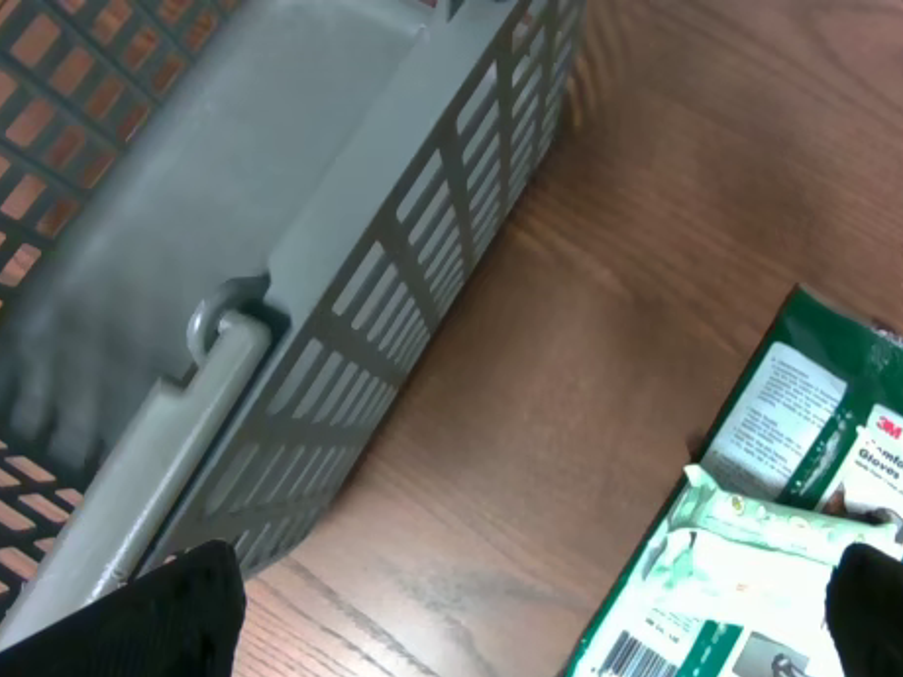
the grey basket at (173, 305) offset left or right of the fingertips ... left by 22.2 cm
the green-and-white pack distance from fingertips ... 34.1 cm
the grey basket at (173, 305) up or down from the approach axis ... down
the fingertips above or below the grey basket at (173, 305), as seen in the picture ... below
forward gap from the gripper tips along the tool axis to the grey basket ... 29.8 cm
